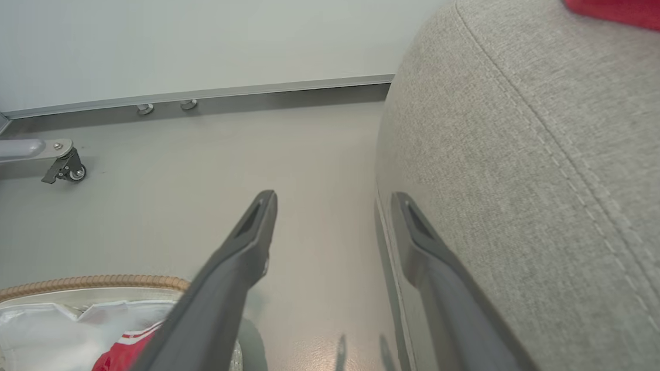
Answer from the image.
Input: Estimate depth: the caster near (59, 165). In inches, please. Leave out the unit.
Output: 20.0
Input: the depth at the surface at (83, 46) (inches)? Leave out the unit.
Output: 18.7
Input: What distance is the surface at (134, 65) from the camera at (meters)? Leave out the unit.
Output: 0.512
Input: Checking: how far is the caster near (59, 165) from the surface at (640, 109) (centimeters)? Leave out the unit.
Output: 74.8
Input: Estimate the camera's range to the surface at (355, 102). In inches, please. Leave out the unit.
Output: 25.0
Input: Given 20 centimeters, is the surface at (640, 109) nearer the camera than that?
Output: yep
